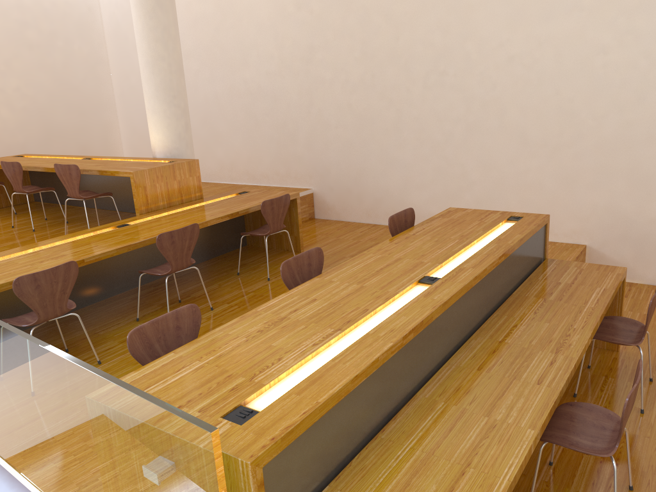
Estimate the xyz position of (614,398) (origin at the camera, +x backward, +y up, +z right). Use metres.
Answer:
(-3.39, -0.91, 1.71)

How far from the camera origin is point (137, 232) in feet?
14.2

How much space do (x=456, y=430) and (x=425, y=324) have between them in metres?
0.47

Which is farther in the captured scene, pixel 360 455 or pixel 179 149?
pixel 179 149

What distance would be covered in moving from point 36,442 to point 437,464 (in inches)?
63.2

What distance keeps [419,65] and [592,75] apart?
1655 mm

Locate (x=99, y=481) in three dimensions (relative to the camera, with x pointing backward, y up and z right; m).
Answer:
(-1.99, -0.82, -0.80)

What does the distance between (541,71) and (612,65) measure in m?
0.59

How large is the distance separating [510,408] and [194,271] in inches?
142

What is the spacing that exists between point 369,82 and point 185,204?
243 cm

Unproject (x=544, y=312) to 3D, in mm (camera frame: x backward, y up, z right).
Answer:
(-3194, -373, 1216)

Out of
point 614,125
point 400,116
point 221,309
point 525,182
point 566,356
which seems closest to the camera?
point 566,356

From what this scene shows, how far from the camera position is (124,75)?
8.45m

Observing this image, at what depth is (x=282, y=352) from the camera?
2.22m

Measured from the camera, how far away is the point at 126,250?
3.98 metres

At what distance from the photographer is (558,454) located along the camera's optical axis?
116 inches

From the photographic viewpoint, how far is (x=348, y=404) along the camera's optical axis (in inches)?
79.3

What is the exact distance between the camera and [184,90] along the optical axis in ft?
18.9

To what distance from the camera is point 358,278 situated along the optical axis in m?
3.00

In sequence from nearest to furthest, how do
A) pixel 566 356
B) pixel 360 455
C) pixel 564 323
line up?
pixel 360 455 → pixel 566 356 → pixel 564 323

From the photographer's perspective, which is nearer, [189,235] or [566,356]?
[566,356]

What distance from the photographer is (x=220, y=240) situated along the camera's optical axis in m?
5.73

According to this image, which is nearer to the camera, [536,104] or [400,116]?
[536,104]
